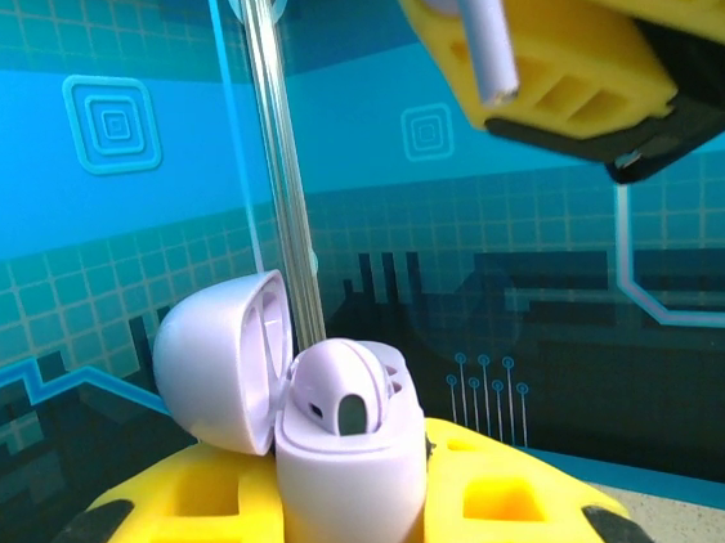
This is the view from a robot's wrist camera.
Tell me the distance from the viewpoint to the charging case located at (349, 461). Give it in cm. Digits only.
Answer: 6.9
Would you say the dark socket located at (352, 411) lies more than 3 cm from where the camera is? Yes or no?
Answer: yes
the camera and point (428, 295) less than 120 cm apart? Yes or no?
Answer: yes
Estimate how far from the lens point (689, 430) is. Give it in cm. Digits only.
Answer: 64.1
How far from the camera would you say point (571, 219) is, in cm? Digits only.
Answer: 64.8
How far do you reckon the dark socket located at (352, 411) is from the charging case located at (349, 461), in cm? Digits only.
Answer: 0.7
